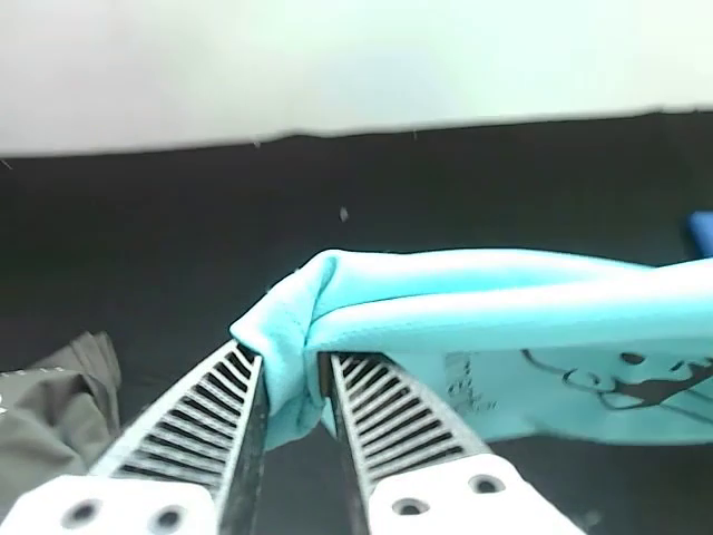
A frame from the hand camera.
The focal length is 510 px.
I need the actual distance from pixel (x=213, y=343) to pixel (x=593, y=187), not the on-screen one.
43.0 cm
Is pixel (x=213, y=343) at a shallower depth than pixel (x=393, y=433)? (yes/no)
no
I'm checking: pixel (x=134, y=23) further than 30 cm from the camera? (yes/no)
yes
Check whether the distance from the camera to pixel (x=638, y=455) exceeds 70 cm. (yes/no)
no
